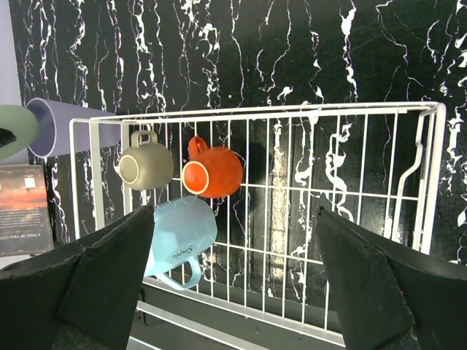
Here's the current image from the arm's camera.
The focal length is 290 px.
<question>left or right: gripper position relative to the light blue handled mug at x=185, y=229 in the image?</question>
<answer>right</answer>
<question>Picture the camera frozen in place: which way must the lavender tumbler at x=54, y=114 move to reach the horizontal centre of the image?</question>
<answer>right</answer>
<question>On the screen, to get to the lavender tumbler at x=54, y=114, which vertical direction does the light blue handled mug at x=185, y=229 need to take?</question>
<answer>up</answer>
